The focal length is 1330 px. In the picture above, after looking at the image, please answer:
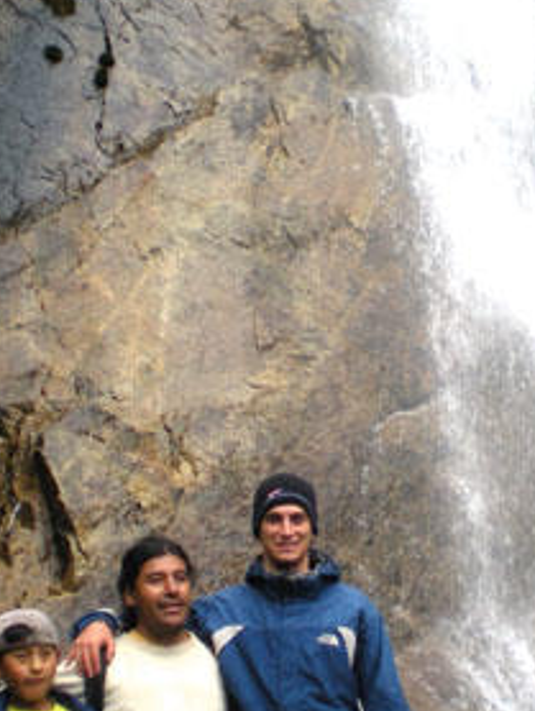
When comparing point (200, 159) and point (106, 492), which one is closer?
point (106, 492)

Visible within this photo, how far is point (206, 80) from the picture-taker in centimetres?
909

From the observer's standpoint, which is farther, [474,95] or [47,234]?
[474,95]

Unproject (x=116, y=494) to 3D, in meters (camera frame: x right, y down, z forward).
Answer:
(-0.81, 0.75, 7.29)

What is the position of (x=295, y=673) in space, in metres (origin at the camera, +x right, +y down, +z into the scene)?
(0.08, 0.90, 3.77)

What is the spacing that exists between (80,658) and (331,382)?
449cm

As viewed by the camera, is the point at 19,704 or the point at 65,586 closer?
the point at 19,704

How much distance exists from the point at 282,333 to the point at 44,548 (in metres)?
2.05

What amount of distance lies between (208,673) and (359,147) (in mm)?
5901

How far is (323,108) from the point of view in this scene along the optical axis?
9251 millimetres

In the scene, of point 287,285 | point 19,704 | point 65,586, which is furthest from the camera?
point 287,285

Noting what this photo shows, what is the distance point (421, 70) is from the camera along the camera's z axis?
9957mm

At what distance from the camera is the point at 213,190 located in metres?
8.61

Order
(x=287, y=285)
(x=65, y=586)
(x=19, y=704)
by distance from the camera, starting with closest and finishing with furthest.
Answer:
(x=19, y=704) < (x=65, y=586) < (x=287, y=285)

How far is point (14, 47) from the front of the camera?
8.70m

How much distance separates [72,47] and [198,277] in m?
1.86

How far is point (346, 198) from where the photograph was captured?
29.2 ft

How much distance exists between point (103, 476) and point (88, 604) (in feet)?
2.45

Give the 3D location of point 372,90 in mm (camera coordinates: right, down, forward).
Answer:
(757, -1897, 9574)

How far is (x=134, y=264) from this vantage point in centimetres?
816

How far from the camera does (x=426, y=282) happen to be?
881 centimetres

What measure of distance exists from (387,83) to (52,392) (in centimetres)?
372

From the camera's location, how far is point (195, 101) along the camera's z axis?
8.97 m
